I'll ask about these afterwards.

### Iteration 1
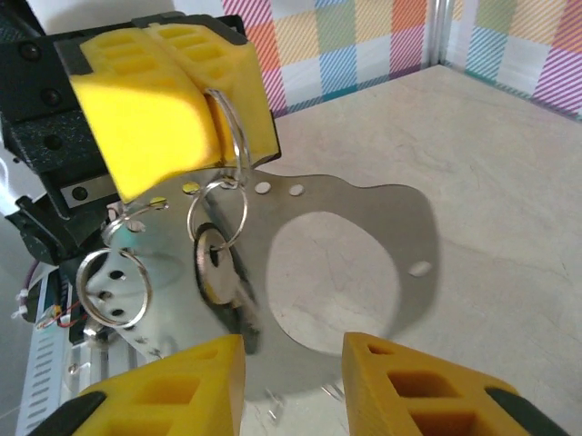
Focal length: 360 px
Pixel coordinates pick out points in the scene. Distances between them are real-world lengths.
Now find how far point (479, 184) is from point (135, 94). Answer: The 3D distance between point (135, 94) and point (479, 184) comes to 513 mm.
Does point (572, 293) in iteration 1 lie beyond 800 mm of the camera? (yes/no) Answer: No.
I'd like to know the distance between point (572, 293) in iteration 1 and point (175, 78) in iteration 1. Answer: The distance of point (572, 293) in iteration 1 from point (175, 78) in iteration 1 is about 433 mm.

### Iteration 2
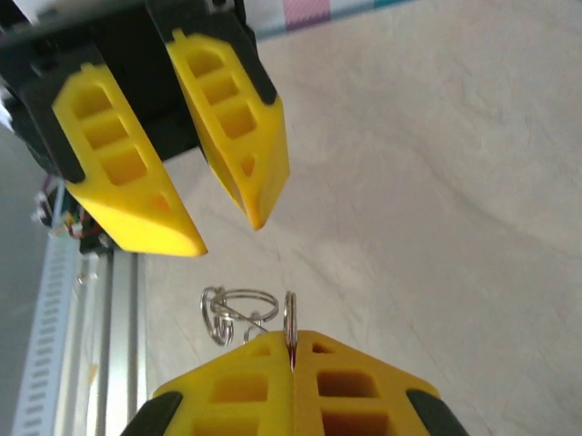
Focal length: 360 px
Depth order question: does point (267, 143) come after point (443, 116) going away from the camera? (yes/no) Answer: No.
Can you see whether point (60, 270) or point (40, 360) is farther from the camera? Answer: Seen from the camera, of point (60, 270) and point (40, 360) the further one is point (60, 270).
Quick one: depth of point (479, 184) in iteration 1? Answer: Point (479, 184) in iteration 1 has a depth from the camera of 494 mm.

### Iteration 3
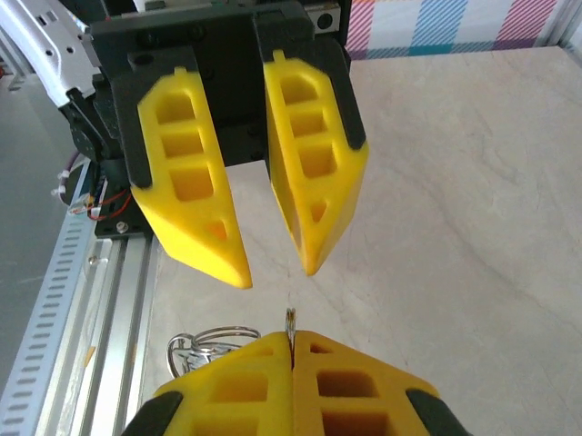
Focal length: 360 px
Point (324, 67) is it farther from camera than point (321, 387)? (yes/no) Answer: Yes.
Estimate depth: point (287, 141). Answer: As far as I can tell, point (287, 141) is 104 mm from the camera.
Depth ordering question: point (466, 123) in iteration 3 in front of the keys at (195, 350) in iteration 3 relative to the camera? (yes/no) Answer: No.
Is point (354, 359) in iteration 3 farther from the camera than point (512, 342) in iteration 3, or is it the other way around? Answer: Between point (512, 342) in iteration 3 and point (354, 359) in iteration 3, the one that lies farther from the camera is point (512, 342) in iteration 3.
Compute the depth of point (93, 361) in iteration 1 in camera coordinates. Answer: Point (93, 361) in iteration 1 has a depth from the camera of 384 mm.
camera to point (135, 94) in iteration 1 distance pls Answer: Point (135, 94) in iteration 1 has a depth from the camera of 79 mm.
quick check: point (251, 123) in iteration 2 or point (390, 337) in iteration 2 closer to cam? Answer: Of point (251, 123) in iteration 2 and point (390, 337) in iteration 2, the lower depth value goes to point (251, 123) in iteration 2.
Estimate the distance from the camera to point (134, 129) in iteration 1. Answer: Measured from the camera, point (134, 129) in iteration 1 is 84 mm away.
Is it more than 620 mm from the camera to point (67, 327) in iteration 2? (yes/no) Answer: No.
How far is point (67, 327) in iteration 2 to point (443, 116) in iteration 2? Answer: Straight-line distance, point (67, 327) in iteration 2 to point (443, 116) in iteration 2: 514 mm.
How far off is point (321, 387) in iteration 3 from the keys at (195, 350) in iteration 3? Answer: The estimated distance from point (321, 387) in iteration 3 to the keys at (195, 350) in iteration 3 is 303 mm.
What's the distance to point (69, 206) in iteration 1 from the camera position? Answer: Point (69, 206) in iteration 1 sits 146 mm from the camera.
